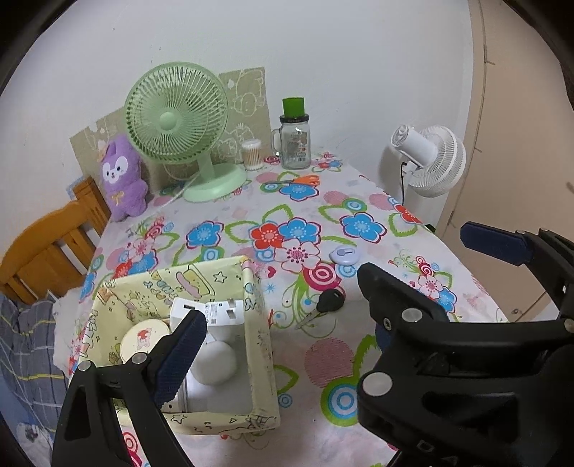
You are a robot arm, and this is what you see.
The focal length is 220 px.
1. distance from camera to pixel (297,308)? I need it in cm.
28.0
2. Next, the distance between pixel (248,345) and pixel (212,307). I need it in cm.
8.0
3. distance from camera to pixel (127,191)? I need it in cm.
43.6
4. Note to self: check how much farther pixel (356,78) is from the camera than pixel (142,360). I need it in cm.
47.0
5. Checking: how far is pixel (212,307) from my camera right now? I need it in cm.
21.3
